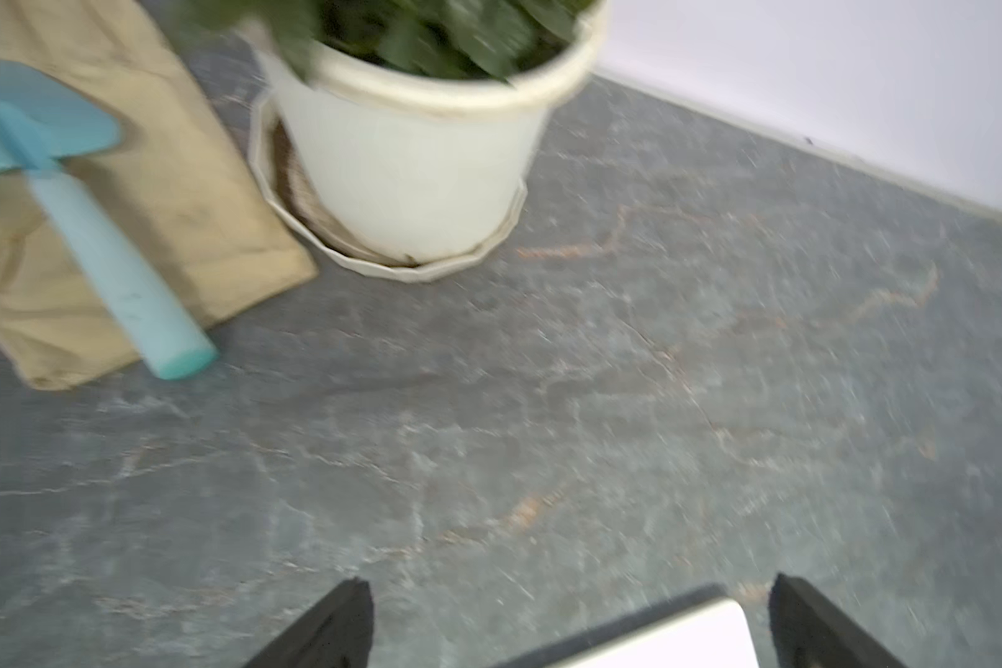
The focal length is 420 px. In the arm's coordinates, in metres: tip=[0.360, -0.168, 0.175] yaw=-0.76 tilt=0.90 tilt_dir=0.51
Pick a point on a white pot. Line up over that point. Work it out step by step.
White pot: at (415, 151)
Where the gripper would land: (467, 568)
Gap right in the picture ≈ -0.049 m
Gap up in the picture ≈ 0.155 m
Picture right, in the arm's axes = (cos(yaw), sin(yaw)) = (cos(-0.76), sin(-0.76)) = (0.725, -0.689)
Picture up, in the arm's axes = (-sin(yaw), cos(yaw)) = (0.689, 0.725)
Move = gap right × picture right + gap up × picture up = -0.049 × (0.725, -0.689) + 0.155 × (0.689, 0.725) = (0.071, 0.146) m
New position = tip + move = (0.360, -0.168) + (0.071, 0.146) = (0.431, -0.022) m
Distance to move = √(0.071² + 0.146²) = 0.162 m
Lined up to begin with (within 0.02 m)? 0.162 ≥ 0.02, so no
